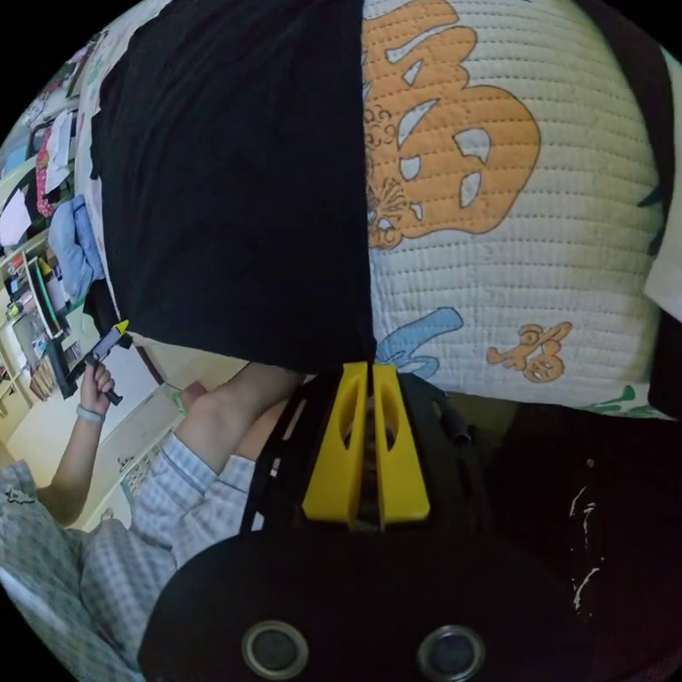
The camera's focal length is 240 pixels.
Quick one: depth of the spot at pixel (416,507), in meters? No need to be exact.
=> 0.05
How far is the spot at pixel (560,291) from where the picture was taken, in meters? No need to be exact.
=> 0.10
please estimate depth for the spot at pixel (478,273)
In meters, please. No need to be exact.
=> 0.13
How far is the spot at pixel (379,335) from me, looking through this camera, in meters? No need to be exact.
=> 0.19
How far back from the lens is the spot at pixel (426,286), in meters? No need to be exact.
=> 0.15
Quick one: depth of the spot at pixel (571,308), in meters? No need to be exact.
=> 0.10
